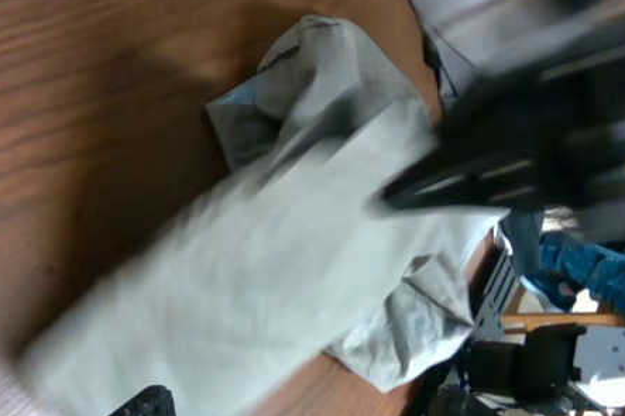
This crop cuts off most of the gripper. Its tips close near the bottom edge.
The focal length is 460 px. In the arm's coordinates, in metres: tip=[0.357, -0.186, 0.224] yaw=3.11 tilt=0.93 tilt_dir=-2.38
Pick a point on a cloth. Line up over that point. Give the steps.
Cloth: pixel (275, 271)
Spot straight below the gripper: (40, 348)
Offset right in the image ≈ 0.087 m
Offset up in the image ≈ 0.042 m
Image right, in the arm's axes = (cos(yaw), sin(yaw)) = (cos(3.11), sin(3.11)) = (-1.000, 0.032)
Image up, in the arm's axes = (-sin(yaw), cos(yaw)) = (-0.032, -1.000)
Move = offset right × image right + offset up × image up = 0.087 × (-1.000, 0.032) + 0.042 × (-0.032, -1.000) = (-0.088, -0.039) m
Target = tip + move = (0.357, -0.186) + (-0.088, -0.039) = (0.269, -0.225) m
Distance to move = √((-0.088)² + (-0.039)²) = 0.096 m
Already lined up (within 0.02 m)? 0.096 ≥ 0.02, so no
